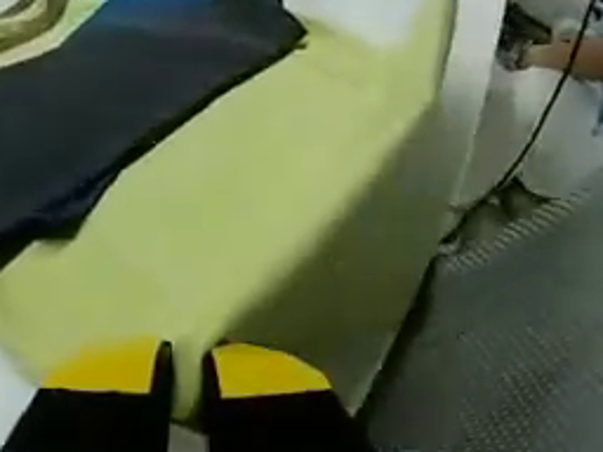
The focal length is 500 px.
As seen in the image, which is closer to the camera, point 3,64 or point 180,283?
point 180,283

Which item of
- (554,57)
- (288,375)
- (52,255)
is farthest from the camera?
(554,57)

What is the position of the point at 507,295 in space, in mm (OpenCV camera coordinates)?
(102, 37, 228)

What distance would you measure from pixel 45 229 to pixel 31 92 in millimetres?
111

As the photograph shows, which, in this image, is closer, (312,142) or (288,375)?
(288,375)

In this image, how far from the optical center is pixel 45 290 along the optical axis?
209 mm

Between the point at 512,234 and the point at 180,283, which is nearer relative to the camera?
the point at 180,283

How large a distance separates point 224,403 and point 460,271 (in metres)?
0.200

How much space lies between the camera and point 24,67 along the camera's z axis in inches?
11.46

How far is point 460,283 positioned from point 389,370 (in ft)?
0.199

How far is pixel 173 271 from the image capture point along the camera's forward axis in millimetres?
233

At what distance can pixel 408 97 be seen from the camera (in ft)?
0.674

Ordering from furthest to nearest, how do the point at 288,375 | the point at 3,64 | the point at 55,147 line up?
the point at 3,64, the point at 55,147, the point at 288,375

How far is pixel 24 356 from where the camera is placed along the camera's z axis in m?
0.188

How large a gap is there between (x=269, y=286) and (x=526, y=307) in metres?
0.141

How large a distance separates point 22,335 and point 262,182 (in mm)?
154

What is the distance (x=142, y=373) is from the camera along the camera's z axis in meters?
0.098

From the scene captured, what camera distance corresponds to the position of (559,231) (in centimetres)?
22.5

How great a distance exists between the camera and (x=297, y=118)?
1.061 feet

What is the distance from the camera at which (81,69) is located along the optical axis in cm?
30.2

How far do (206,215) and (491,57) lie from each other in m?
0.345

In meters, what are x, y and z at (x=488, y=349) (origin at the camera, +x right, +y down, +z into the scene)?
(0.088, 0.059, 0.214)

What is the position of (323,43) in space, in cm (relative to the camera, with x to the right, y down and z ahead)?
(2.2, -14.8, 39.1)
